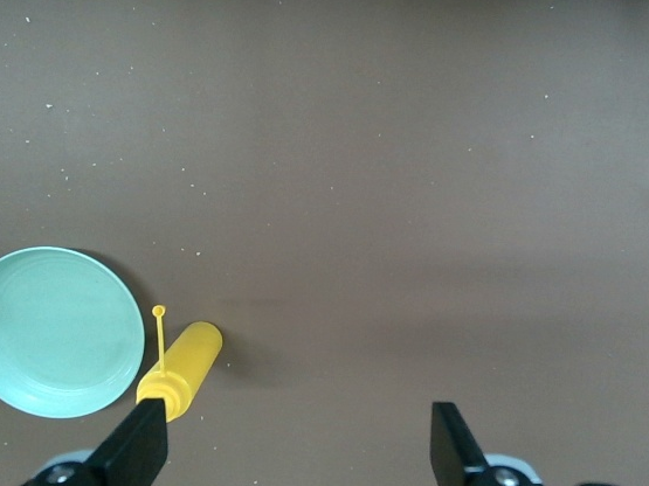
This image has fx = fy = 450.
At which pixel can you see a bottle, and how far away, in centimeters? 181,368, 40.2 centimeters
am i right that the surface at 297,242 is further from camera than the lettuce I can't find the lettuce in this picture.
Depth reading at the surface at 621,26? The depth is 48.9 centimeters.
